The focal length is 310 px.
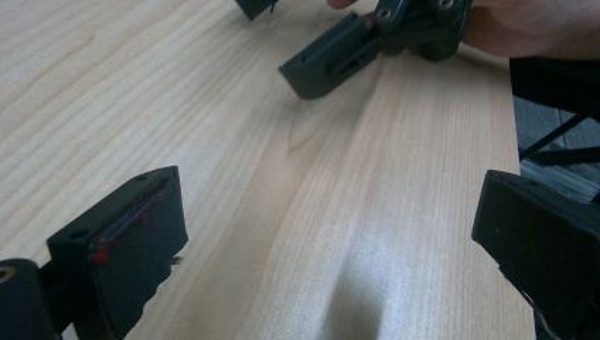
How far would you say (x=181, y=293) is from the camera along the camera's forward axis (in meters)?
0.11

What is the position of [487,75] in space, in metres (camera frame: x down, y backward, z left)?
(-0.074, -0.238, -0.146)

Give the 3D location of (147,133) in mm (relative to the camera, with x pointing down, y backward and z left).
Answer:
(-17, -145, 72)

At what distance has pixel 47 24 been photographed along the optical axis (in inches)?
6.73

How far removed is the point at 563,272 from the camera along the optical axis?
2.48 inches

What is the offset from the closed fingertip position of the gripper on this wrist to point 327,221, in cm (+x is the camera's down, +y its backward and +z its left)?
(1.6, -2.6, -0.3)

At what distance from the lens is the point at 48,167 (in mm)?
126

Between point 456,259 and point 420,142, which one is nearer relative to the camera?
point 456,259

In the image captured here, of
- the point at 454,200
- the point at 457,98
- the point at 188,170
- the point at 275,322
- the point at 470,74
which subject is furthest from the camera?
the point at 470,74

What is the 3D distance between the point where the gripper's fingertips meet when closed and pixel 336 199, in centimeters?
3.5

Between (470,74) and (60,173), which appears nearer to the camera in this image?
(60,173)

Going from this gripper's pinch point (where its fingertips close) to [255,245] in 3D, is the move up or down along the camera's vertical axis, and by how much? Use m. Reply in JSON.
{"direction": "down", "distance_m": 0.023}

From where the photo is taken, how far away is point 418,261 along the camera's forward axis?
0.450 ft

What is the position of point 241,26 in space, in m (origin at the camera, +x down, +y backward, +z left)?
(-0.098, -0.208, 0.040)

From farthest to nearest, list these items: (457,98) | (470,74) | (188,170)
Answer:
(470,74)
(457,98)
(188,170)

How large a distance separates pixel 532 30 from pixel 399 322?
0.18 meters

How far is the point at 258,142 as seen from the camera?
0.16 metres

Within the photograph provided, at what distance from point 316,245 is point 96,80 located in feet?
0.46

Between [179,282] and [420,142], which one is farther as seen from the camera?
[420,142]

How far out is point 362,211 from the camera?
146 millimetres

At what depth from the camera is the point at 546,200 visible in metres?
0.07

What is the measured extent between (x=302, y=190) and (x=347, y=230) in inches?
1.09

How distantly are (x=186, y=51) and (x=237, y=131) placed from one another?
6.7 centimetres

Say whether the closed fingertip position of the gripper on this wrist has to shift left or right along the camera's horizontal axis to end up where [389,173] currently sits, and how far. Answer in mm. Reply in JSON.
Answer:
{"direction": "right", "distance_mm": 38}

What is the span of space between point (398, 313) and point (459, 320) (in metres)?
0.03

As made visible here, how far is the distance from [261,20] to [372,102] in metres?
0.10

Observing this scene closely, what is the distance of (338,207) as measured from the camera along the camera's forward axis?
0.474 ft
